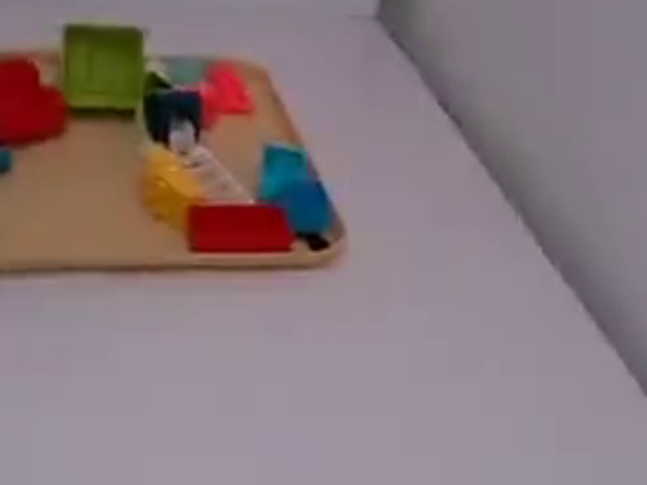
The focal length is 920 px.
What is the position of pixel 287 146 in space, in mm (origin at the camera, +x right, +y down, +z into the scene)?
(-30, -76, 723)

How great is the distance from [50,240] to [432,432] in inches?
10.20

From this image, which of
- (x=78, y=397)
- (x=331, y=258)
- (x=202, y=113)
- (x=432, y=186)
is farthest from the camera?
(x=432, y=186)

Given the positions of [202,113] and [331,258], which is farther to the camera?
[202,113]

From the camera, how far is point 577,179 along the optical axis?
0.69 meters

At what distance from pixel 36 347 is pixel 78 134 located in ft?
0.72

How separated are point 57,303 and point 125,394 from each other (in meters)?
0.08

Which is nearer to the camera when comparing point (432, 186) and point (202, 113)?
point (202, 113)

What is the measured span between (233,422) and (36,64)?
0.39 meters

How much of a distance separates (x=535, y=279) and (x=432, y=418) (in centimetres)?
16.8

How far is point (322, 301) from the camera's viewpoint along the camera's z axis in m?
0.59

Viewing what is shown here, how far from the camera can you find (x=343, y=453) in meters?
0.50

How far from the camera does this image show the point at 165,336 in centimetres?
53.6

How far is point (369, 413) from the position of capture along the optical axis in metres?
0.53

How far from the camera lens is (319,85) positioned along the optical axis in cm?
82.1

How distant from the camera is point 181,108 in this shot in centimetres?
65.2

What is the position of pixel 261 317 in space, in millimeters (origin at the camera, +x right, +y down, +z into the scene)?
(-39, 45, 567)

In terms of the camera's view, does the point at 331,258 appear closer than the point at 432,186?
Yes

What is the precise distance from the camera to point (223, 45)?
0.85 meters

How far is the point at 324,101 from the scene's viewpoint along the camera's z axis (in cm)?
79.9

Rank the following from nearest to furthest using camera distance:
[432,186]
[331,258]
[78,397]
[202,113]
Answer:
[78,397], [331,258], [202,113], [432,186]

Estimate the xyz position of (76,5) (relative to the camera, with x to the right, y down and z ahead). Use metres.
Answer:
(-0.237, -0.227, 0.849)

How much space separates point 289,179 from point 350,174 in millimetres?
79
